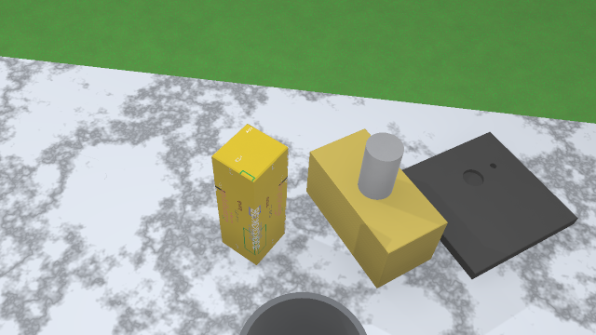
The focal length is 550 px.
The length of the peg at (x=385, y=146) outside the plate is 4.2 centimetres.
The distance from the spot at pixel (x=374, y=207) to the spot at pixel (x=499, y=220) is 11.6 centimetres.
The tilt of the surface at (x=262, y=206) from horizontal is 90 degrees.
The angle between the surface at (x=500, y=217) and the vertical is 90 degrees.
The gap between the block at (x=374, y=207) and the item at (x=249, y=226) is 3.5 centimetres.
